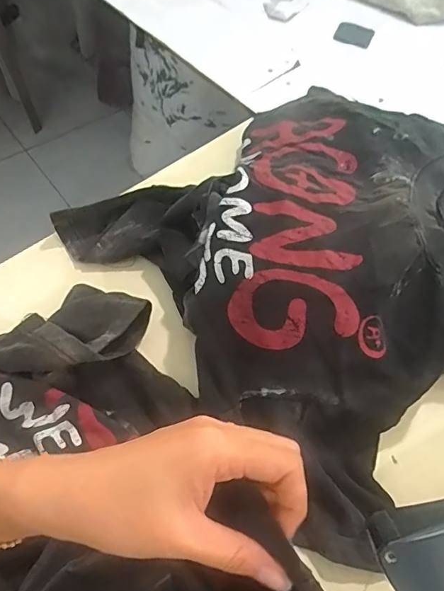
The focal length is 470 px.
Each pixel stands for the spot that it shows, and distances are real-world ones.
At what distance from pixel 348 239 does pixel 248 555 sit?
30.7cm

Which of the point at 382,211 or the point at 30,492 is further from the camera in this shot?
the point at 382,211

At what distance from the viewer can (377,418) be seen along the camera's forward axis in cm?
45.9

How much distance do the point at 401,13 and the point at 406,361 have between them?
2.343 ft

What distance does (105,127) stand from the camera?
170.1 cm

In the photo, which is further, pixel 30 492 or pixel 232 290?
pixel 232 290

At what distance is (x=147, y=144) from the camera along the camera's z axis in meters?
1.500

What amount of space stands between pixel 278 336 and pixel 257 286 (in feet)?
0.166

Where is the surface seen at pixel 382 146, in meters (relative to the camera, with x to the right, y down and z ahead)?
(0.176, -0.164, 0.537)

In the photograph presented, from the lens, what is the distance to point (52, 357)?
1.433ft

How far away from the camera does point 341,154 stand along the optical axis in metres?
0.553

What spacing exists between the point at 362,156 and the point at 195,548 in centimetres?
45.4

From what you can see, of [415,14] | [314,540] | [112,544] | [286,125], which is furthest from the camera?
[415,14]

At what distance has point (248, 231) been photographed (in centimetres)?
45.8

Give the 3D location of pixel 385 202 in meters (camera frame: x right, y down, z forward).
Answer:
(0.159, -0.090, 0.473)

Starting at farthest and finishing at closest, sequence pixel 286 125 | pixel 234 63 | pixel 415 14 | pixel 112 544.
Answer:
pixel 415 14 > pixel 234 63 > pixel 286 125 > pixel 112 544

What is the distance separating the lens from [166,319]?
534mm

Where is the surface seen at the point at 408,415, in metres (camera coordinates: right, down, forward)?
(0.195, 0.125, 0.493)

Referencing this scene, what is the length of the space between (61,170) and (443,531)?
1.684 m

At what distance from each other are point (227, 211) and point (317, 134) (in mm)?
192

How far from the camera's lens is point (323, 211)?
0.471 metres

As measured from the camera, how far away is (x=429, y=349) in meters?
0.435

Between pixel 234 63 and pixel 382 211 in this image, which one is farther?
pixel 234 63
